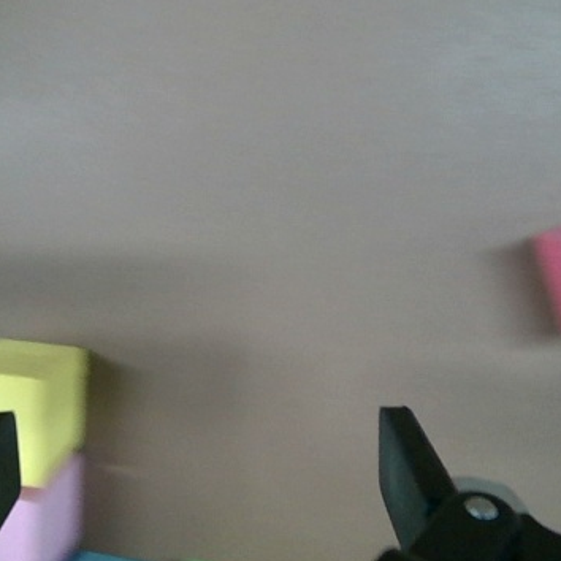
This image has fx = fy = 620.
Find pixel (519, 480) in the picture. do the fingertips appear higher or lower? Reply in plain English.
In the picture, the fingertips appear higher than pixel (519, 480).

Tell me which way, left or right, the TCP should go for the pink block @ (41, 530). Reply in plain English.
The pink block @ (41, 530) is positioned to the gripper's left.

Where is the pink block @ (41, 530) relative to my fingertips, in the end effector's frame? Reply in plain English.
The fingertips will meet the pink block @ (41, 530) after a gripper-frame move of 10.0 cm left, 14.9 cm down and 16.2 cm forward.

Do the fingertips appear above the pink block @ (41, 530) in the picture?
Yes.

